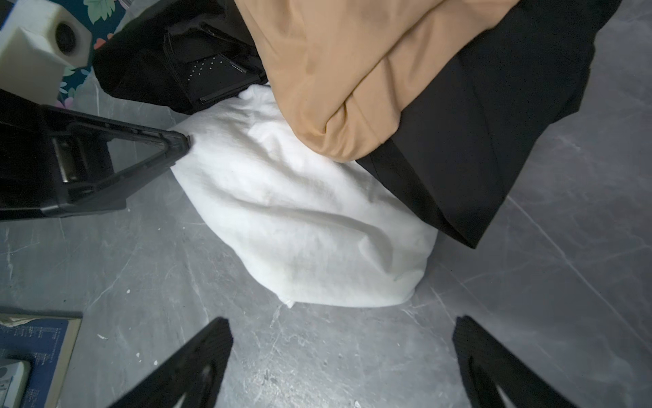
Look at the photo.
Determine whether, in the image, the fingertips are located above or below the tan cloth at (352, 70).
The fingertips appear below the tan cloth at (352, 70) in the image.

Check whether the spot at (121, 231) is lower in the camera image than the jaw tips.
No.

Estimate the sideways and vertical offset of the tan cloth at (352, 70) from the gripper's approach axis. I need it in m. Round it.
It's 0.01 m right and 0.09 m up.

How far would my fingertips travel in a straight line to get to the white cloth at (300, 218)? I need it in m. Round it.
0.09 m from the fingertips.

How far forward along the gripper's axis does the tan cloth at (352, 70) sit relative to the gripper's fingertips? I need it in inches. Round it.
It's 3 in.

